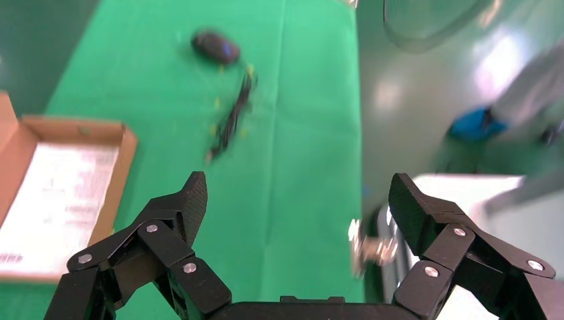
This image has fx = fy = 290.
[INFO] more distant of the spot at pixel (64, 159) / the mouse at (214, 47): The mouse at (214, 47)
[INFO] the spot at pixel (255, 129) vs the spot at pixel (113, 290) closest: The spot at pixel (113, 290)
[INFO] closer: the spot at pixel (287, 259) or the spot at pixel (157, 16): The spot at pixel (287, 259)
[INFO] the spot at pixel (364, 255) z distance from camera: 17.9 in
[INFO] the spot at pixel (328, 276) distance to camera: 17.0 in
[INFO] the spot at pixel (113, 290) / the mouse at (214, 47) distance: 23.2 in
